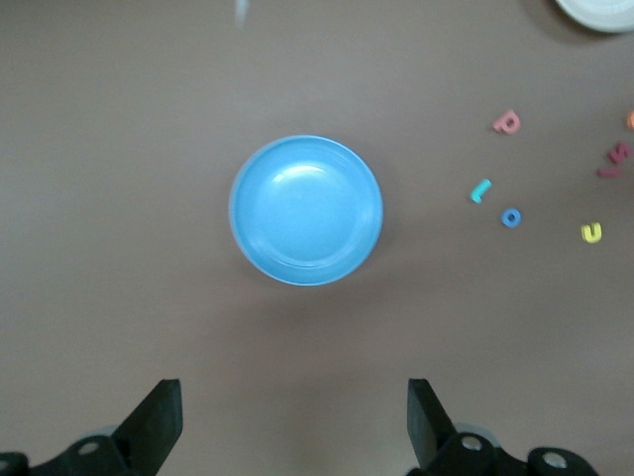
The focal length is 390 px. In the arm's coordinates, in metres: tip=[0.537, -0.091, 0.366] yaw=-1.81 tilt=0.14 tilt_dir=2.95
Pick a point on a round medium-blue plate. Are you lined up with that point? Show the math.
Round medium-blue plate: at (306, 211)
Going straight down, the gripper lands at: (310, 226)
Gap right in the picture ~ -0.005 m
Gap up in the picture ~ 0.019 m
Picture right, in the arm's axes = (cos(yaw), sin(yaw)) = (cos(-1.81), sin(-1.81)) = (-0.237, -0.972)
Picture up, in the arm's axes = (-sin(yaw), cos(yaw)) = (0.972, -0.237)
Move = gap right * picture right + gap up * picture up = -0.005 * (-0.237, -0.972) + 0.019 * (0.972, -0.237) = (0.020, 0.000) m
New position = tip + move = (0.537, -0.091) + (0.020, 0.000) = (0.557, -0.091) m
Length of the move = sqrt(0.020**2 + 0.000**2) = 0.02000 m
Lined up (within 0.02 m)? 0.02000 >= 0.02, so no
